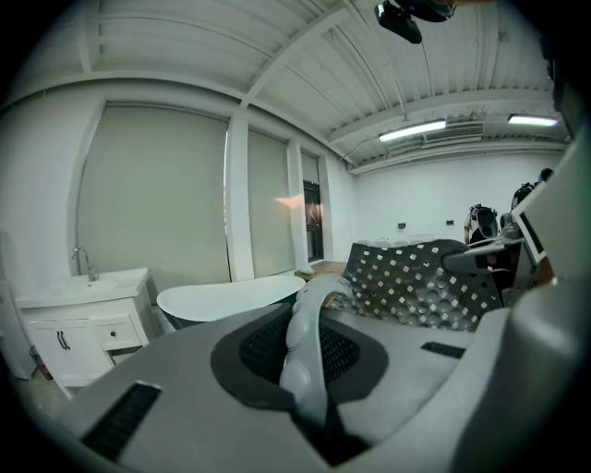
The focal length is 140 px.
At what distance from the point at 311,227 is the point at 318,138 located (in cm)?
172.2

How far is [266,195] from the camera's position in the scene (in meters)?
1.893

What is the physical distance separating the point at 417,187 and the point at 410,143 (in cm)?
104.8

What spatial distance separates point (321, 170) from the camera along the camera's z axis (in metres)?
2.764

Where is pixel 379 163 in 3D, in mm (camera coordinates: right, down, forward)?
(2046, -1792, 2865)

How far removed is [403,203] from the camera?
9.426 feet

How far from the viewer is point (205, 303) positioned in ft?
3.391

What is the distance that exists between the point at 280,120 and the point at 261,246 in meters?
1.952

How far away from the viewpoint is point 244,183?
1.506 meters

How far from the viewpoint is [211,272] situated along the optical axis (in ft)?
4.506

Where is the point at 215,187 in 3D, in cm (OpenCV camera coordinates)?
(-90.1, -55.3, 141.1)

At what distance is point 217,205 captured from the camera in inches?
56.47

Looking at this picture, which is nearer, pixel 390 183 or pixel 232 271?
pixel 232 271

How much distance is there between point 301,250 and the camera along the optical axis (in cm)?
214.2

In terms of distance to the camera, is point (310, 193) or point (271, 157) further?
point (310, 193)

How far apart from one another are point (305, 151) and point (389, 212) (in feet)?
8.134

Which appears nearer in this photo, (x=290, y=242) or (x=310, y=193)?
(x=290, y=242)
